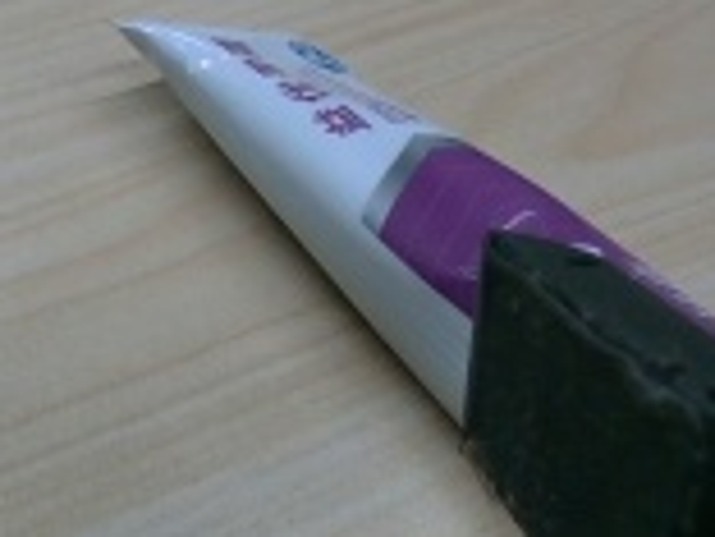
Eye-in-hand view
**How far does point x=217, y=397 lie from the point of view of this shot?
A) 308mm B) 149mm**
B

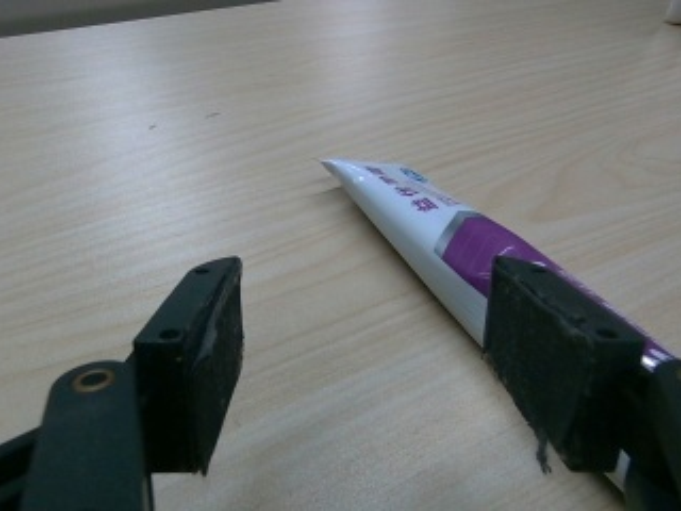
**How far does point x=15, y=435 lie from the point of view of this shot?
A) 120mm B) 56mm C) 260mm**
A

